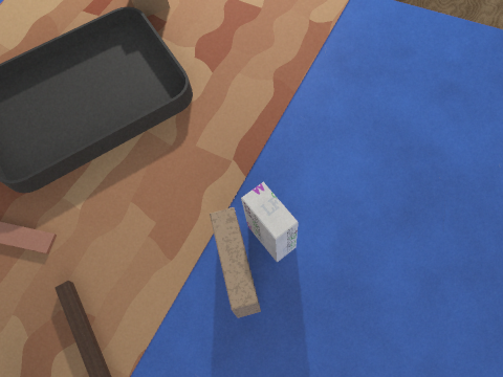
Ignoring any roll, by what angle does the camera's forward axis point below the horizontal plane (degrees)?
67
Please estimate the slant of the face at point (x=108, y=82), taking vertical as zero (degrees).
90
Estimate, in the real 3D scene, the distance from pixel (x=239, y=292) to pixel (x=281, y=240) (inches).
2
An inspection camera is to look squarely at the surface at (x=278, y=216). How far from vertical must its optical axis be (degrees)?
0
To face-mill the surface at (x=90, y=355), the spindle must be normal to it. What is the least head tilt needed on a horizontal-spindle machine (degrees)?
89
